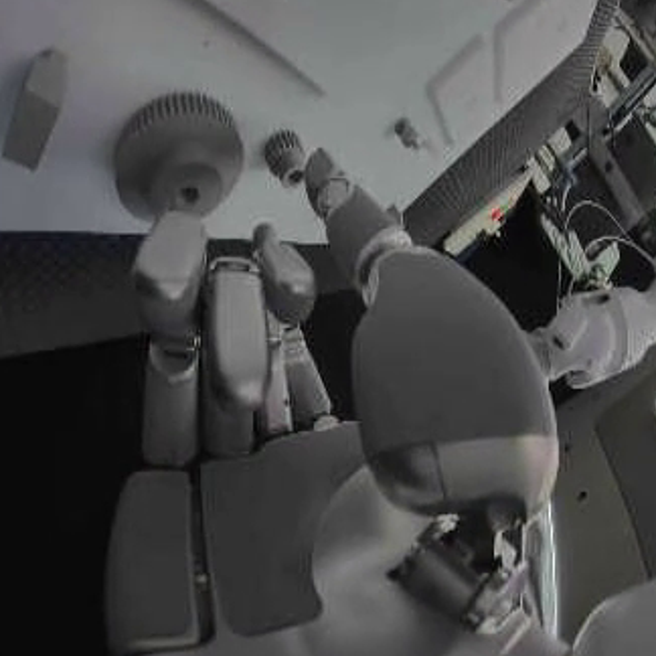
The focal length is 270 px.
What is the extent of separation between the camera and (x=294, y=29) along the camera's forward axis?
0.075 metres

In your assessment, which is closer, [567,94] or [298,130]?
[298,130]

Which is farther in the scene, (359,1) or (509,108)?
(509,108)

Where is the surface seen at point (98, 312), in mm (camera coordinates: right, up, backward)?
(-179, 2, -170)

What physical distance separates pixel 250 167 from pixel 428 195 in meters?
0.289

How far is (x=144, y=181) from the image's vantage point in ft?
0.303

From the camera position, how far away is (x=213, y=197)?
115mm

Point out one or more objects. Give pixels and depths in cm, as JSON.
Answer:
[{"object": "large gear", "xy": [179, 152], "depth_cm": 8.9}]

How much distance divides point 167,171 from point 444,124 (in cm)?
21.9

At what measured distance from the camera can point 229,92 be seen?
0.094m

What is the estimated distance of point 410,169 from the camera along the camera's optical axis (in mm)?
243

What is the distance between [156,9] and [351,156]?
0.150 metres

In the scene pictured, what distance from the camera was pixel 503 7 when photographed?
3.93 inches

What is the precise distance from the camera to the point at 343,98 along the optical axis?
12.7 centimetres

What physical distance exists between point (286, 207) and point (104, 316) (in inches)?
6.55

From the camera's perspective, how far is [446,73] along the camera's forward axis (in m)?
0.139

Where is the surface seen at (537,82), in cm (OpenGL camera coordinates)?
(25.0, 22.1, -20.4)

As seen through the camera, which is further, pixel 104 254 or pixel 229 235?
pixel 229 235
